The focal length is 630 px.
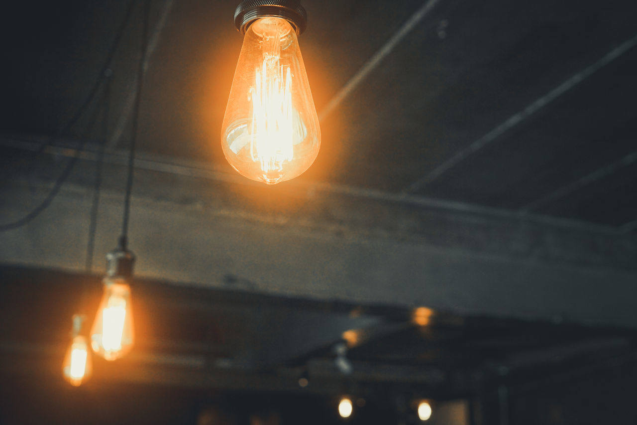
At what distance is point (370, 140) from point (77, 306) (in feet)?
11.1

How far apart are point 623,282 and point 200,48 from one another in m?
3.51

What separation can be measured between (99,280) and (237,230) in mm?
802

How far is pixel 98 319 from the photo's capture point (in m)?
2.56

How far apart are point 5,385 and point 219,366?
2788 mm

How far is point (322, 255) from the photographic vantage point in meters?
3.79

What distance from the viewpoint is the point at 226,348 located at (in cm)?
762

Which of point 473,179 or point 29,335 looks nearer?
point 473,179

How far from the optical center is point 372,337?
5.83 metres

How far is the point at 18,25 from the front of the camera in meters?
2.53

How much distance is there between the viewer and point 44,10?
7.98ft

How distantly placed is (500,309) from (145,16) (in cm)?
289

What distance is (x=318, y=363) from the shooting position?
8.62m

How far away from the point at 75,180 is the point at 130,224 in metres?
0.37

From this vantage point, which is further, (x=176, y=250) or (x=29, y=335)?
(x=29, y=335)

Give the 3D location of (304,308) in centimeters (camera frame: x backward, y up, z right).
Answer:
(-399, -61, -9)

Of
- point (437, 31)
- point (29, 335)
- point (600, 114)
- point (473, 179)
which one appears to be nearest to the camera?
point (437, 31)

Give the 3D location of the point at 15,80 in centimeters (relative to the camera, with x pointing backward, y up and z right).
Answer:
(-291, 61, -140)

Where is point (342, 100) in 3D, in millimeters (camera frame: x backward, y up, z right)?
(-2996, 533, 115)

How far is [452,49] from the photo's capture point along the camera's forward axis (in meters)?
2.61

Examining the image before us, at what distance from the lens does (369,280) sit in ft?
12.7

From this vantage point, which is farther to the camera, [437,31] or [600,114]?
[600,114]

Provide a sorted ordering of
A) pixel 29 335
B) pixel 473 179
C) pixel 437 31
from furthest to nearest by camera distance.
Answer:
pixel 29 335 > pixel 473 179 > pixel 437 31
